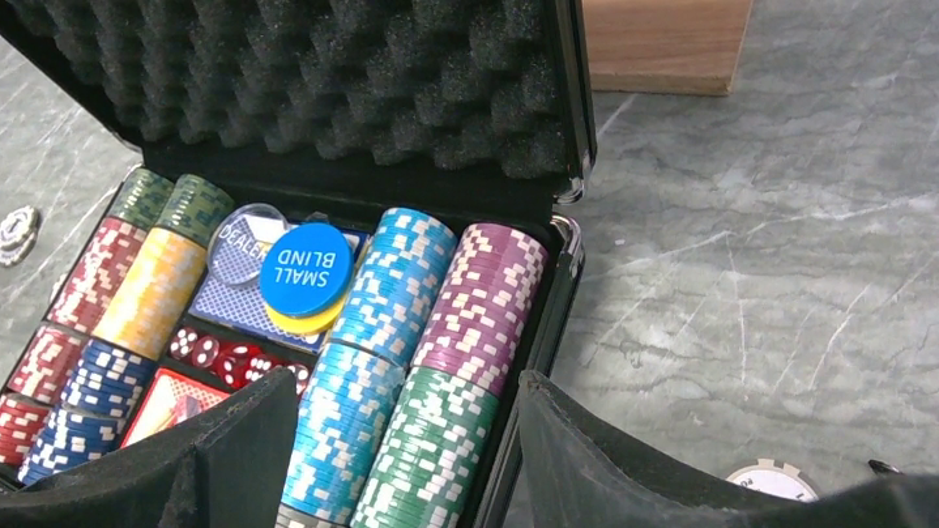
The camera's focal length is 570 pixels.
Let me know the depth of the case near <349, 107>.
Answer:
I'd say 26.1 centimeters.
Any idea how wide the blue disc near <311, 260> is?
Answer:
Just about 5.0 centimeters.
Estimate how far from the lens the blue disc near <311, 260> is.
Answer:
Somewhere near 27.7 centimeters.
